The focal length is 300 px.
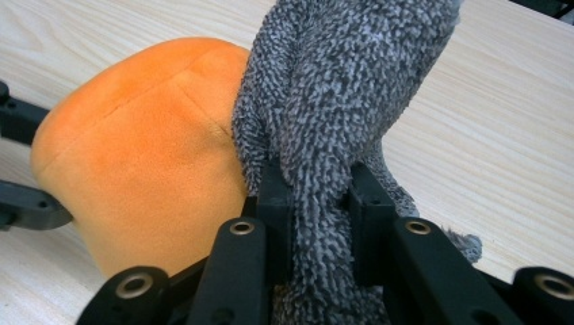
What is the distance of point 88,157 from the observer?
0.109 m

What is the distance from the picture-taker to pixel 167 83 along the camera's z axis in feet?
0.388

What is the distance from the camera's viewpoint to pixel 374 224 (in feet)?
0.240

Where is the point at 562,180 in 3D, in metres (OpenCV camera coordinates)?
(0.225, 0.015, 0.239)

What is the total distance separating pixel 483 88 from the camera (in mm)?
281

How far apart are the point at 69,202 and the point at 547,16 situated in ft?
1.659

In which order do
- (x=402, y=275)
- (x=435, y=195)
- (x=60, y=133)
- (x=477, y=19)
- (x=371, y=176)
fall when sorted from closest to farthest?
(x=402, y=275) < (x=371, y=176) < (x=60, y=133) < (x=435, y=195) < (x=477, y=19)

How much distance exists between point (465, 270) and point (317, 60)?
6.4cm

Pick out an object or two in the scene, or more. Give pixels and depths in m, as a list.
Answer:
- orange plush (136, 149): 0.108 m
- grey cloth (339, 81): 0.082 m

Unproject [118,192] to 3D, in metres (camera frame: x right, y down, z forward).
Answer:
(-0.061, 0.011, 0.107)

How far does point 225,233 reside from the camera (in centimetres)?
6.8

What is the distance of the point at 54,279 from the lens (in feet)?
0.548

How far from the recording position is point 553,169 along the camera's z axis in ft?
0.797

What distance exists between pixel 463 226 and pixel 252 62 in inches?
7.68

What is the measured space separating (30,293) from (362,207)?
0.194m

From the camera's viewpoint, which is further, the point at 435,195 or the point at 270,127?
the point at 435,195

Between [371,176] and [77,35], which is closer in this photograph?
[371,176]

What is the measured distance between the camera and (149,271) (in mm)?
62
